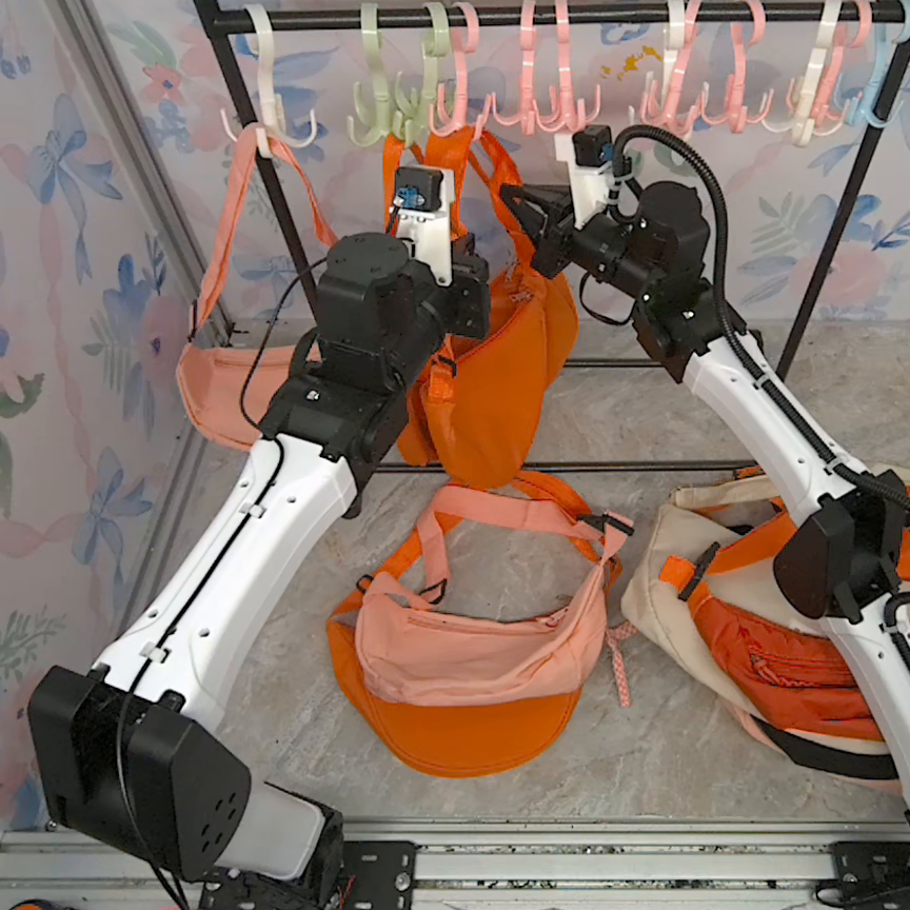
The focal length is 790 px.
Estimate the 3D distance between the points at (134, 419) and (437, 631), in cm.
51.0
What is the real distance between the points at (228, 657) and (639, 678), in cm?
55.3
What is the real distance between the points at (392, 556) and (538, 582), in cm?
18.5
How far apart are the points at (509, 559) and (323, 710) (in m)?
0.272
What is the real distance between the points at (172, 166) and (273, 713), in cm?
70.9
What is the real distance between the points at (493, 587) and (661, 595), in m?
0.244
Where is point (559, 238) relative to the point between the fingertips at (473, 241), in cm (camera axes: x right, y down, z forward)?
8.1, -0.7, 2.0
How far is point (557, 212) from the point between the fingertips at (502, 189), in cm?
8.5
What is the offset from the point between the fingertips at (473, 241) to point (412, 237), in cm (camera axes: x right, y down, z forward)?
-3.5, 2.3, -12.4
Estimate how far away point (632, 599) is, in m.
0.839
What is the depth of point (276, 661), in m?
0.900
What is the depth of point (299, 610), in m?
0.939
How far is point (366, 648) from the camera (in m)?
0.843
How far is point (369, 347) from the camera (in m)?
0.546
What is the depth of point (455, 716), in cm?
82.6
